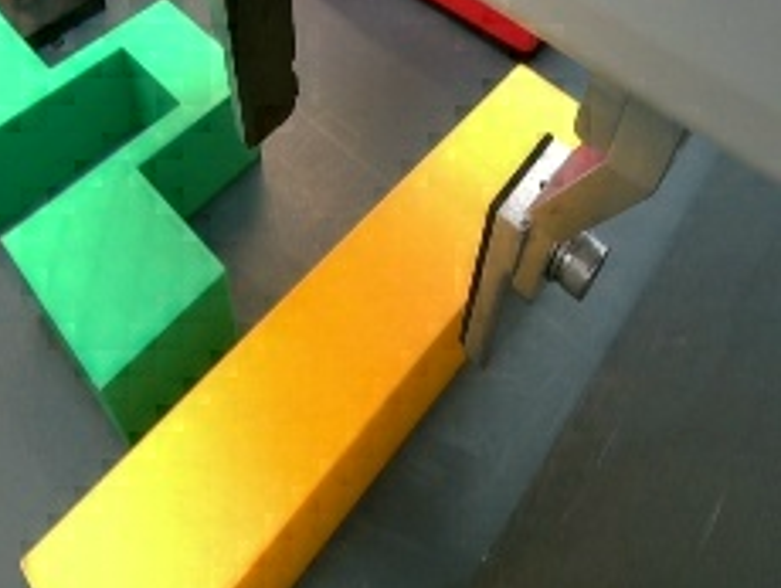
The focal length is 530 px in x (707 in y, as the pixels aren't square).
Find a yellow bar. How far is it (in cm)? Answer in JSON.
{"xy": [157, 582], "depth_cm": 11.5}
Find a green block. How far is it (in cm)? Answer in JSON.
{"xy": [140, 304], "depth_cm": 15.6}
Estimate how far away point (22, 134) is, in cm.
20.0
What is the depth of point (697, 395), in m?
0.138
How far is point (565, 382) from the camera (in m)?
0.180
